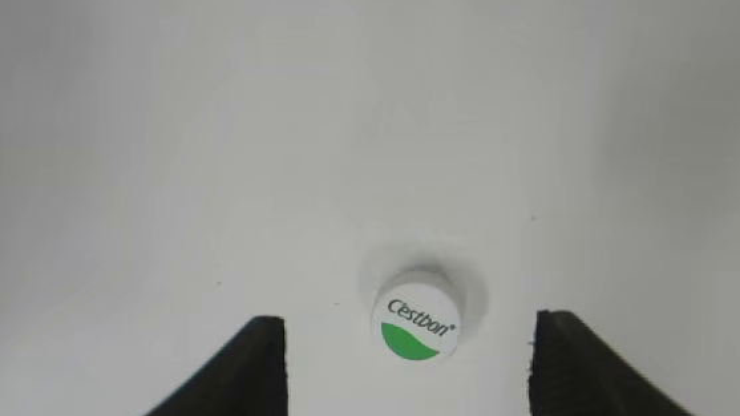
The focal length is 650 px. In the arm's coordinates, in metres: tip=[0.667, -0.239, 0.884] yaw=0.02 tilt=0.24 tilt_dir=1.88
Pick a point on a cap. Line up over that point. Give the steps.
Cap: pixel (417, 319)
Where the gripper would land: (421, 282)
Gap right in the image ≈ -0.001 m
Gap up in the image ≈ -0.011 m
Image right, in the arm's axes = (cos(yaw), sin(yaw)) = (cos(0.02), sin(0.02)) = (1.000, 0.020)
Image up, in the arm's axes = (-sin(yaw), cos(yaw)) = (-0.020, 1.000)
Move = gap right × image right + gap up × image up = -0.001 × (1.000, 0.020) + (-0.011) × (-0.020, 1.000) = (-0.001, -0.011) m
New position = tip + move = (0.667, -0.239) + (-0.001, -0.011) = (0.666, -0.250) m
Length of the move = √((-0.001)² + (-0.011)²) = 0.011 m
Already lined up (within 0.02 m)? 0.011 < 0.02, so yes
